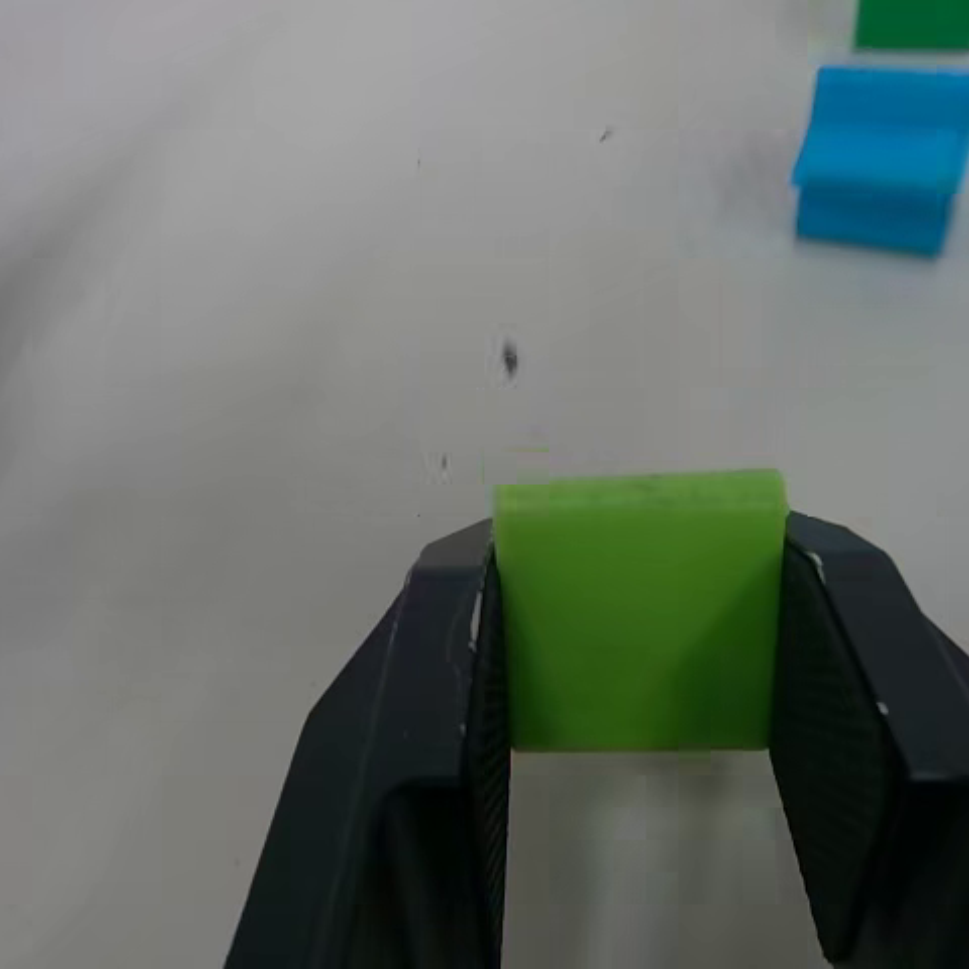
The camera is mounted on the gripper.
A grasp on the blue block at [879, 172] requires a jaw opening of about 3 cm.
From the camera's viewpoint, the farther of the lime green block at [636, 580] and the blue block at [879, 172] is the blue block.
